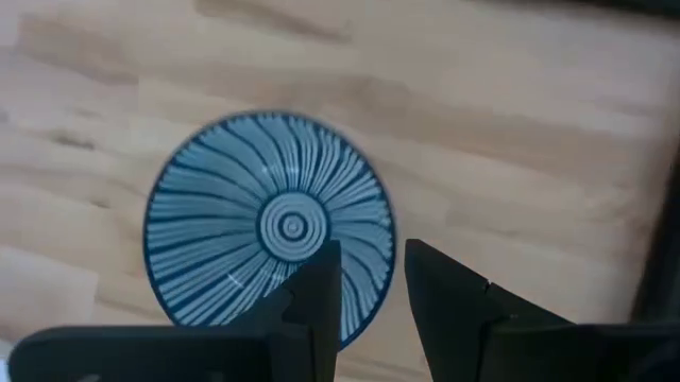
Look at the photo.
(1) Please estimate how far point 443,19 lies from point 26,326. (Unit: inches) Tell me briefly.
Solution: Best guess: 13.5 inches.
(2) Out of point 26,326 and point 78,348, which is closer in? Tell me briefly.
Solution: The nearer one is point 78,348.
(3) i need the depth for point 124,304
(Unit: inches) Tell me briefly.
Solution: Estimated at 9.0 inches.
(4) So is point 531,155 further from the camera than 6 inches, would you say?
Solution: yes
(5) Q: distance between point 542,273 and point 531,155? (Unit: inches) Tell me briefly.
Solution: Best guess: 2.7 inches.
